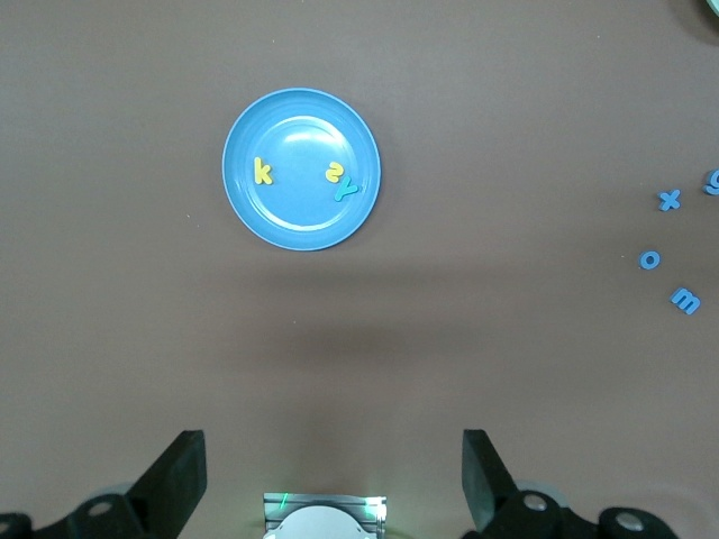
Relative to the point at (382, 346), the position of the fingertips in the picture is lower.
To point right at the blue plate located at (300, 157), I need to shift 0.070 meters left and 0.176 meters up.
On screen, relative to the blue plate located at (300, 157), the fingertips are lower.
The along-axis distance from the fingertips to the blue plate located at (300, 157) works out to 0.407 meters.
